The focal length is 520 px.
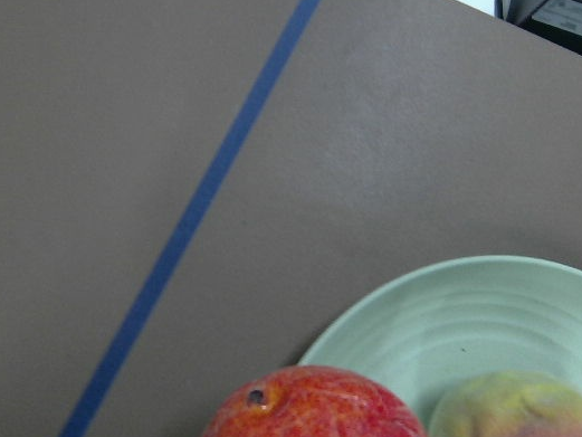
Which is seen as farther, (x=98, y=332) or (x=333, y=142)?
(x=333, y=142)

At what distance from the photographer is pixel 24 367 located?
0.784 ft

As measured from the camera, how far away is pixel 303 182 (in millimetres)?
269

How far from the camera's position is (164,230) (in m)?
0.256

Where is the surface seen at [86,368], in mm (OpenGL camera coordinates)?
(-96, -70, -242)

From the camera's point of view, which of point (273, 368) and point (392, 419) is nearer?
point (392, 419)

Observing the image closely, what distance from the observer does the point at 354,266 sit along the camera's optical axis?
0.264 meters

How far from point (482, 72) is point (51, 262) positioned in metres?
0.251

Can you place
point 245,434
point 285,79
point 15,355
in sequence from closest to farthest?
point 245,434 < point 15,355 < point 285,79

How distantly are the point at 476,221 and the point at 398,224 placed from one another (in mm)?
43

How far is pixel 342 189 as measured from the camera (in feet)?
0.888

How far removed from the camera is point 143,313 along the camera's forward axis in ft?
0.818

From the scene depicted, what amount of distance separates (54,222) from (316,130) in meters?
0.141

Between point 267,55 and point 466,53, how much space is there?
0.113 metres

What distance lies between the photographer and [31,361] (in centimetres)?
24.0

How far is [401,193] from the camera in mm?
274

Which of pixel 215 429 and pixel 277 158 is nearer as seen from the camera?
pixel 215 429

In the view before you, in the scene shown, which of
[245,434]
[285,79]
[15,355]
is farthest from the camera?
[285,79]

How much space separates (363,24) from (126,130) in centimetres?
14.3

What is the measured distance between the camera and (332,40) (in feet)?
0.931

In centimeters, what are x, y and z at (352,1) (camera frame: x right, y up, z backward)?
(3.5, 12.3, -28.9)

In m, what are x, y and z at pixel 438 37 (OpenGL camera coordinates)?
(0.084, 0.103, -0.292)
